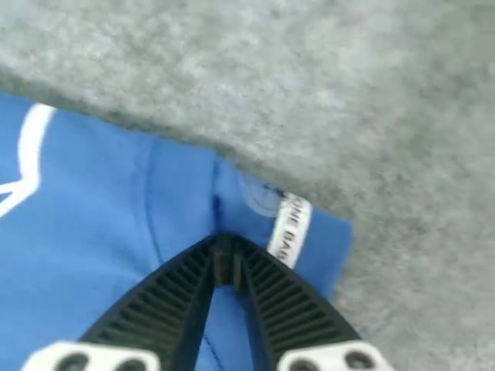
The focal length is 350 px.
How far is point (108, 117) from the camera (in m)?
0.114
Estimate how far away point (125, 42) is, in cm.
10.9
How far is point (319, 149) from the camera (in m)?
0.123
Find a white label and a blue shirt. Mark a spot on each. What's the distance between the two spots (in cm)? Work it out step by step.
White label: at (288, 239), depth ≈ 12.4 cm
Blue shirt: at (104, 200), depth ≈ 11.6 cm
Offset in the image plane ≈ 6.4 cm
Depth offset = 12.4 - 11.6 = 0.8 cm
Total distance = √(offset in the image plane² + depth offset²) = √(6.4² + 0.8²) = 6.4 cm
